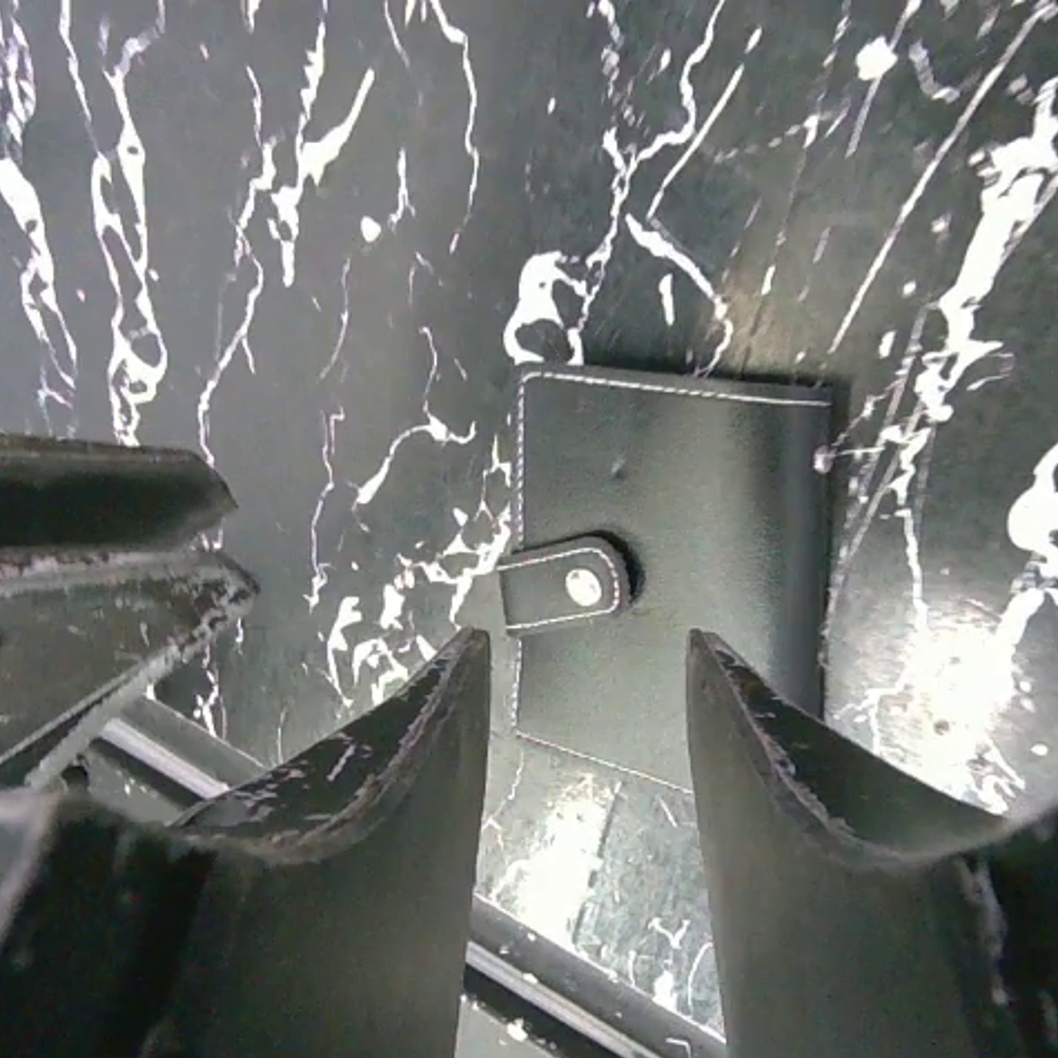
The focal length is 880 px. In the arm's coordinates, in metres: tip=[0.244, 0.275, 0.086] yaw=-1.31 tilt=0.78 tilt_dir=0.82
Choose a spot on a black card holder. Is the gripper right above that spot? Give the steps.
Black card holder: pixel (669, 495)
Going straight down, the gripper lands at: (730, 563)
Gap right in the image ≈ -0.015 m
Gap up in the image ≈ 0.016 m
Image right, in the arm's axes = (cos(yaw), sin(yaw)) = (cos(-1.31), sin(-1.31)) = (0.258, -0.966)
Image up, in the arm's axes = (-sin(yaw), cos(yaw)) = (0.966, 0.258)
Move = gap right * image right + gap up * image up = -0.015 * (0.258, -0.966) + 0.016 * (0.966, 0.258) = (0.012, 0.019) m
New position = tip + move = (0.244, 0.275) + (0.012, 0.019) = (0.256, 0.294) m
Length of the move = sqrt(0.012^2 + 0.019^2) = 0.022 m
Lined up (within 0.02 m)? 0.022 >= 0.02, so no
